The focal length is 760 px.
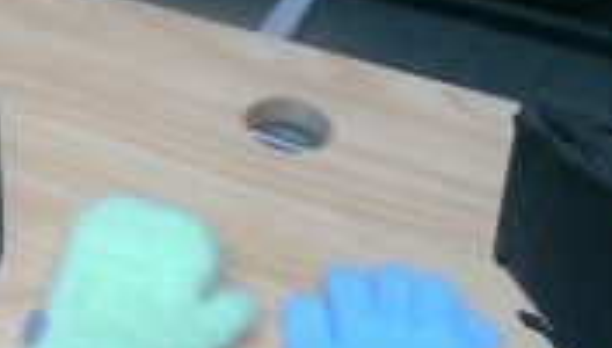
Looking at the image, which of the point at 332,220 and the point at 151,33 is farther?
the point at 151,33

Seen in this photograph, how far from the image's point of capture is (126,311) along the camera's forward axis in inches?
11.59

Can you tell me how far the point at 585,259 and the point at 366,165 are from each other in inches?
13.03

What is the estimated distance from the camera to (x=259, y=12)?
172.6 cm

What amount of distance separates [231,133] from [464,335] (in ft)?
0.533

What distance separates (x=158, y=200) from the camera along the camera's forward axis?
1.212 feet

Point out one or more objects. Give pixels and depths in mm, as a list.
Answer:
- pale green mitten [126, 325]: 290 mm

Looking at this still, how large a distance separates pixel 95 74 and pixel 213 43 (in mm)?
85

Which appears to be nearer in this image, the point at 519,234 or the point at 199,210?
the point at 519,234

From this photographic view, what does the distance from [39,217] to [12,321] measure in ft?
0.200

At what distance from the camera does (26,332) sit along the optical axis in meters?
0.291

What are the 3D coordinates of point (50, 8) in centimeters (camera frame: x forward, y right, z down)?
(48.4, -17.2, -11.1)

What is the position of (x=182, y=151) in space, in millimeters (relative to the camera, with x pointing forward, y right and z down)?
(399, -67, -12)

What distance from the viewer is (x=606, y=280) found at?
3.35 inches

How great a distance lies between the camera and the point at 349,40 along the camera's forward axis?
1.717m

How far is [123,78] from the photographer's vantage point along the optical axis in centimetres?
44.0

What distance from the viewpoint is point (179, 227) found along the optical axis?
0.323 metres
